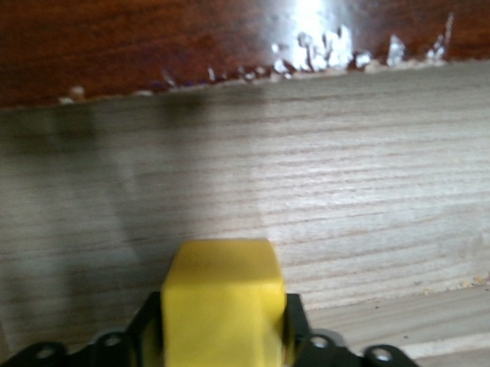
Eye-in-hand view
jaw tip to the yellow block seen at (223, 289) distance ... 0.040 metres
